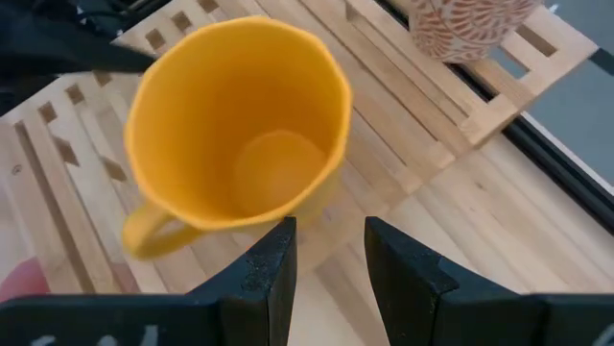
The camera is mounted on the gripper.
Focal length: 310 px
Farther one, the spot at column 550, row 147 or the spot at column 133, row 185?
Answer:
spot at column 550, row 147
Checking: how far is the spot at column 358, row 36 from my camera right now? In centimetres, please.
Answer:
23.5
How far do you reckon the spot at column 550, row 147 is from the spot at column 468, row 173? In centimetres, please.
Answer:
8.9
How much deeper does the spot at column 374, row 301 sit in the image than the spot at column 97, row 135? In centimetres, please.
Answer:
9.6
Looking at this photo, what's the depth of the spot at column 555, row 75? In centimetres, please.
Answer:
20.7
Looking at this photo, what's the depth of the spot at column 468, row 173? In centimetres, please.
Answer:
36.4
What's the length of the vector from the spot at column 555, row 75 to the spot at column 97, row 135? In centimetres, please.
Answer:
33.7
